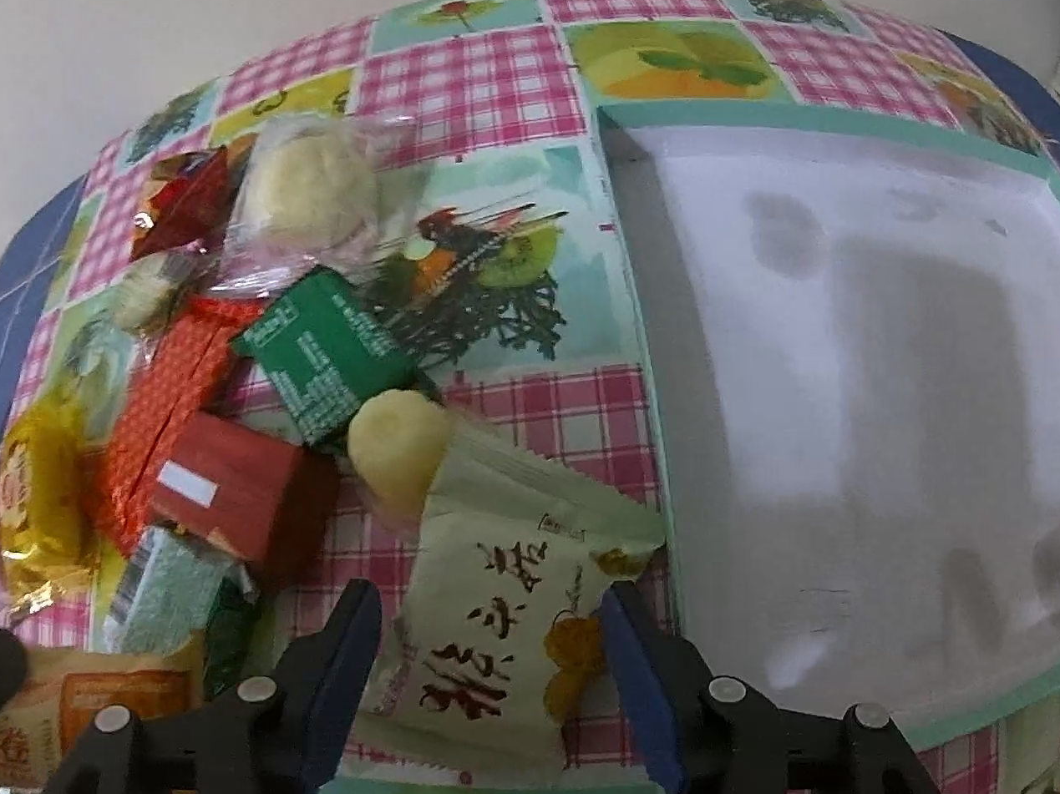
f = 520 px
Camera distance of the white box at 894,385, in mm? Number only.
134

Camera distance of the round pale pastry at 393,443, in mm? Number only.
132

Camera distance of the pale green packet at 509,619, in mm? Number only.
121

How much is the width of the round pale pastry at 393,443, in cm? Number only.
2.6

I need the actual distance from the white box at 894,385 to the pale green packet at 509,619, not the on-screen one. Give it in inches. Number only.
5.9

